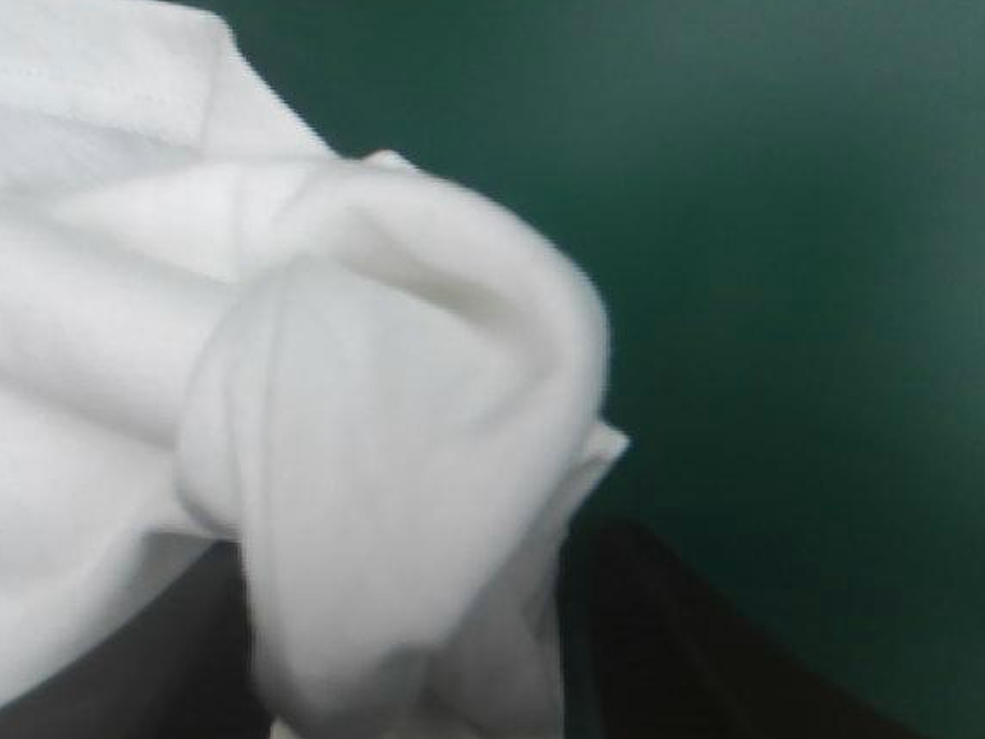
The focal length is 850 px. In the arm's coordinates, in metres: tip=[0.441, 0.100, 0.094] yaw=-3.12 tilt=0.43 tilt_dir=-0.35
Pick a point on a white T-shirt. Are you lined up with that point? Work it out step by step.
White T-shirt: at (179, 326)
Going straight down, the gripper lands at: (441, 579)
Error right in the image ≈ -0.030 m
Error up in the image ≈ 0.037 m
Image right, in the arm's axes = (cos(yaw), sin(yaw)) = (cos(-3.12), sin(-3.12)) = (-1.000, -0.022)
Image up, in the arm's axes = (-sin(yaw), cos(yaw)) = (0.022, -1.000)
Move = error right * image right + error up * image up = -0.030 * (-1.000, -0.022) + 0.037 * (0.022, -1.000) = (0.031, -0.036) m
Goal = tip + move = (0.441, 0.100) + (0.031, -0.036) = (0.472, 0.064) m
Length of the move = sqrt(0.031^2 + (-0.036)^2) = 0.048 m
Lined up (within 0.02 m)? 0.048 >= 0.02, so no
